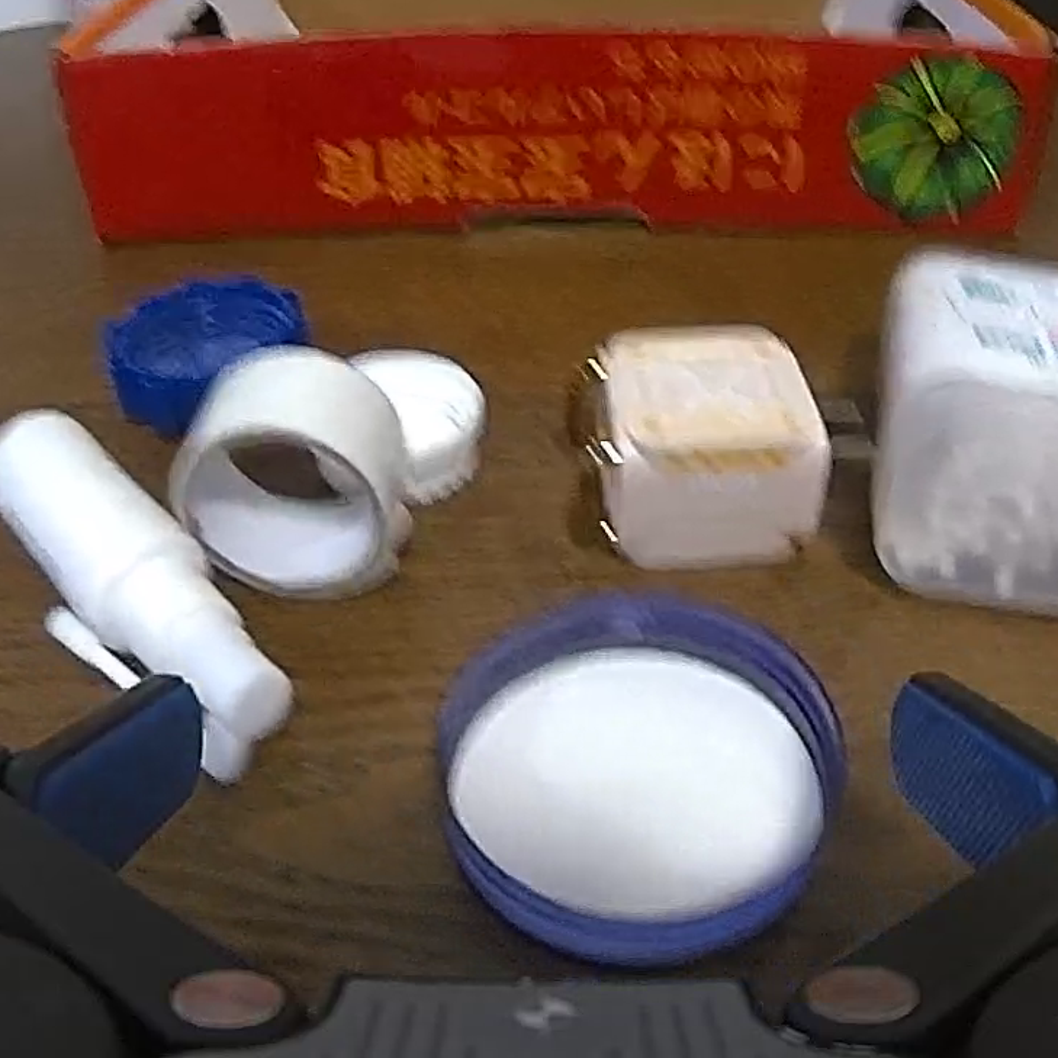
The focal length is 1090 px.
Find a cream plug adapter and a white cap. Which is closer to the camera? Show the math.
Cream plug adapter: at (708, 443), depth ≈ 21.0 cm
White cap: at (433, 414), depth ≈ 24.3 cm
Compare the depths: 21.0 < 24.3
Closer to the camera: cream plug adapter
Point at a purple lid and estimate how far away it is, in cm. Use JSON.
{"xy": [643, 791], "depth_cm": 17.4}
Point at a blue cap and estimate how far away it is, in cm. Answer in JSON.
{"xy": [201, 349], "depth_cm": 27.3}
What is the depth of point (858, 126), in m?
0.326
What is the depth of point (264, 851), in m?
0.171
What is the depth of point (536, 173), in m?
0.339
